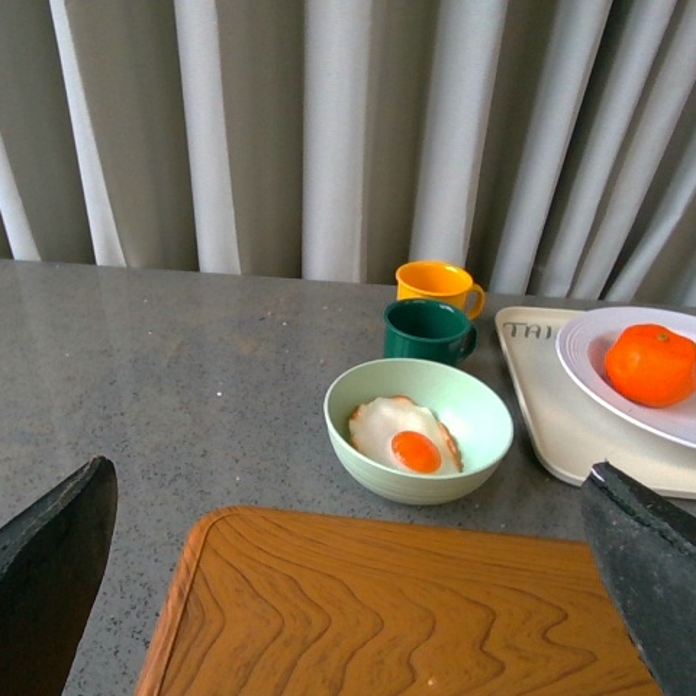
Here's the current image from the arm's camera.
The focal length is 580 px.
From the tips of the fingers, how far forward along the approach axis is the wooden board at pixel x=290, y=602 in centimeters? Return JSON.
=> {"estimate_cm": 13.5}
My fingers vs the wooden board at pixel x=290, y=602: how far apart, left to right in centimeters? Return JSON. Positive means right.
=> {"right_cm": -1.0}
